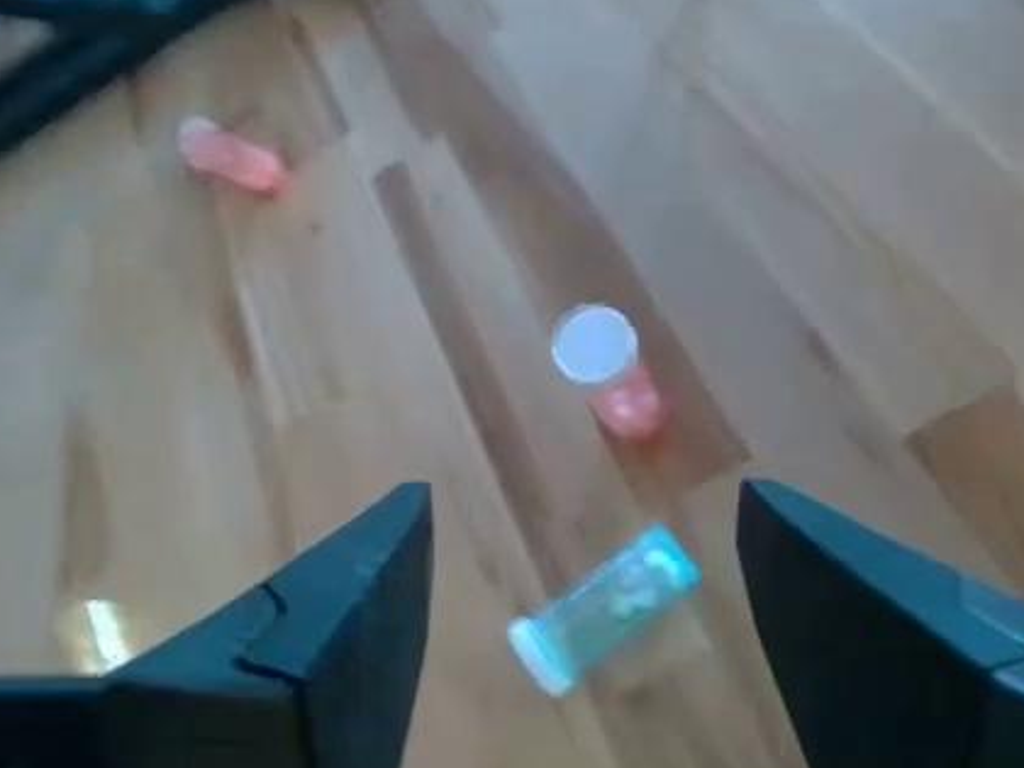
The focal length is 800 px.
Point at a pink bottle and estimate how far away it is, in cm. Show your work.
Location: (600, 366)
Edges: (579, 385), (639, 360)
Apparent size = √((639 − 579)² + (385 − 360)²) = 65 px
Real size ≈ 2.0 cm
Depth = focal length × real size / apparent size = 800 × 2.0 / 65 = 24.6 cm
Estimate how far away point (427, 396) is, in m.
0.34
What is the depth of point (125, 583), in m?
0.35
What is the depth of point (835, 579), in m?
0.08
